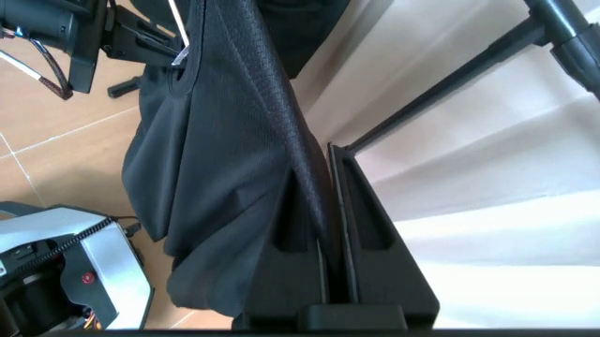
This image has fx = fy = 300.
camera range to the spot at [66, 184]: 104.9 centimetres
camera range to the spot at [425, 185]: 72.3 centimetres
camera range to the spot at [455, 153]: 60.9 centimetres
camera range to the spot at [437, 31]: 48.3 centimetres
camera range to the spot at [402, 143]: 70.4 centimetres
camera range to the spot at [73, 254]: 81.3 centimetres
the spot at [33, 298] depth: 77.2 centimetres
